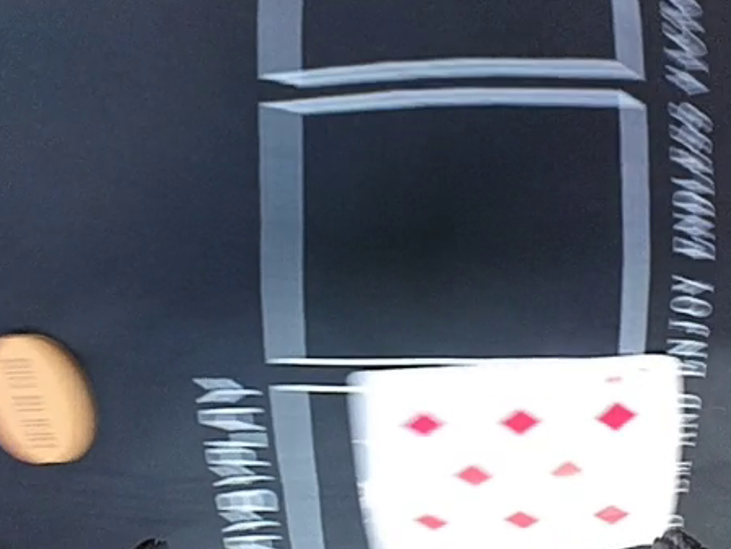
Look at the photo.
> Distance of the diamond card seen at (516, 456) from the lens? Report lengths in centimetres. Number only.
14.2
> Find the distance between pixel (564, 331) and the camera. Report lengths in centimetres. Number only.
13.6
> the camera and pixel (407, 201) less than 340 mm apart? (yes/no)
Yes.
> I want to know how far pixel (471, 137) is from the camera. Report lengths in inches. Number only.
5.3
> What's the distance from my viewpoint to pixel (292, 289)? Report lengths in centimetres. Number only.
14.8
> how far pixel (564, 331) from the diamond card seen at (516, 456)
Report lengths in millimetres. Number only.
37
